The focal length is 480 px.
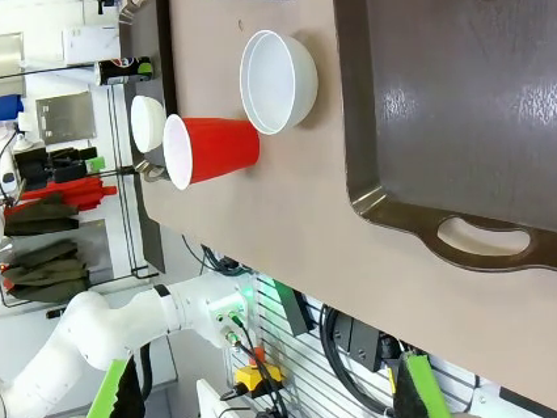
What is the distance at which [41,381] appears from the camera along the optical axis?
0.854m

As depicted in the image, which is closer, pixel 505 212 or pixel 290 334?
pixel 505 212

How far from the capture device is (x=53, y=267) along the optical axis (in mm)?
3892

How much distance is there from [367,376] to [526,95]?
0.573 m

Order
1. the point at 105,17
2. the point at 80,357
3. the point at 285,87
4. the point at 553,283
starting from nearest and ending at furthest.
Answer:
the point at 553,283, the point at 285,87, the point at 80,357, the point at 105,17

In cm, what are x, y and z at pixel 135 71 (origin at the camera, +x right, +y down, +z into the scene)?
(-28.1, -27.6, 89.0)

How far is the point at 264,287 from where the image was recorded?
1.005m

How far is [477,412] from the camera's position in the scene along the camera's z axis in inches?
21.14

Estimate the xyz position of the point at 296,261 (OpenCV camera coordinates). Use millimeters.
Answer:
(23, 66, 597)

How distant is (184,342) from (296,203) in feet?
11.671

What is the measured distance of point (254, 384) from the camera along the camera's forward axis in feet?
3.186

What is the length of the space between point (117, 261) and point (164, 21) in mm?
3698

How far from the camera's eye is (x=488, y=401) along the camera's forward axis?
0.522 m

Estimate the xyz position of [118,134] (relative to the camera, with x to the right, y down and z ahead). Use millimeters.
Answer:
(-1376, -657, 3927)

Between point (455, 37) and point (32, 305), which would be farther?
point (32, 305)

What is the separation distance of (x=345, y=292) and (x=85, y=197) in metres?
3.887

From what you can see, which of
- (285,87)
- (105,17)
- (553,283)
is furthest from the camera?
(105,17)

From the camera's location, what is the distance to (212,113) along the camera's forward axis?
730 mm

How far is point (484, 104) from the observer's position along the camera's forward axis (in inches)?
12.88

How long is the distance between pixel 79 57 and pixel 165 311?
335.5 centimetres

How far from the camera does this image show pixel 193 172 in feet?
1.874

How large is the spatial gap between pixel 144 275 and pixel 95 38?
2206 mm

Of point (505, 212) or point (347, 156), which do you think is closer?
point (505, 212)
